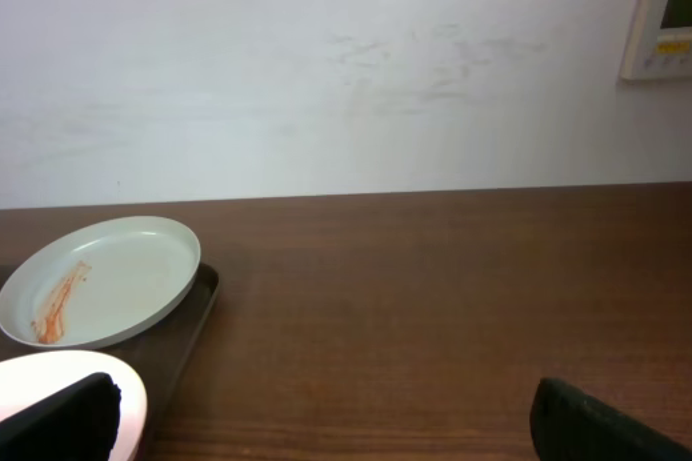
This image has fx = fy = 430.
Q: Fingertips to the plate at <96, 287>: how far?
Options: 40.8 cm | 24.6 cm
A: 40.8 cm
